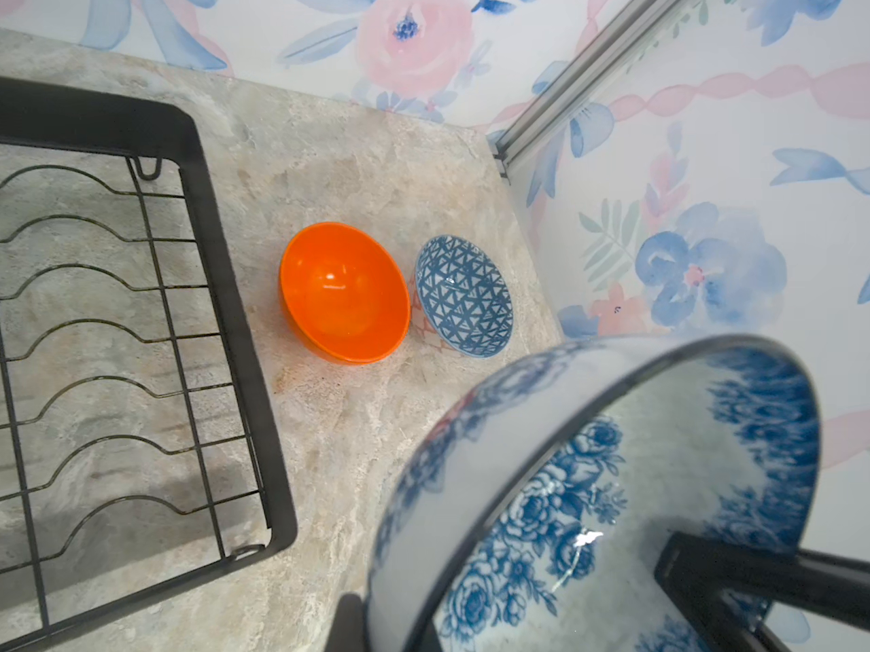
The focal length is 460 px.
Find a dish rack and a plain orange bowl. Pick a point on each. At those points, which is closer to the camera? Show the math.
Dish rack: at (54, 540), depth ≈ 26.2 cm
Plain orange bowl: at (344, 291), depth ≈ 38.6 cm
Depths: 26.2 < 38.6
Answer: dish rack
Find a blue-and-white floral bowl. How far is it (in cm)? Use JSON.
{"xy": [620, 441], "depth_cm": 13.5}
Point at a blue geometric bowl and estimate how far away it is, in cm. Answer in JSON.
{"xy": [461, 288], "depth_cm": 47.9}
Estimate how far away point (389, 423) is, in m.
0.405
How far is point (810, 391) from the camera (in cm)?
9.6
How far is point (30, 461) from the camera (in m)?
0.267
